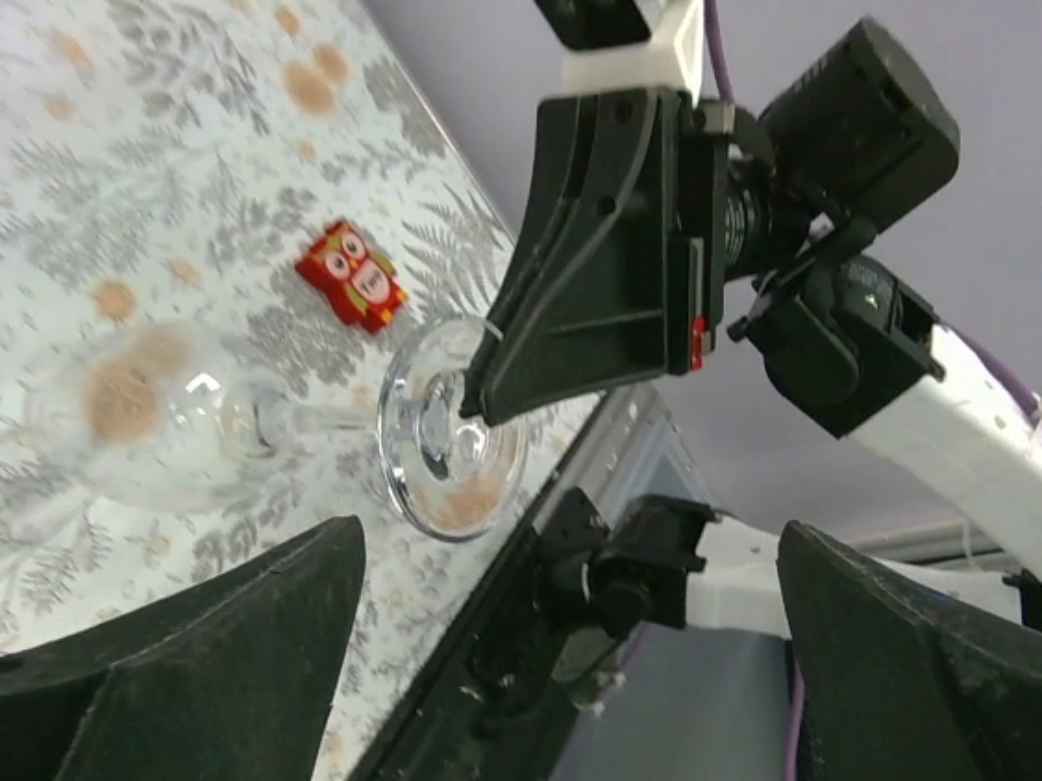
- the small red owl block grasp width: 0.069 metres
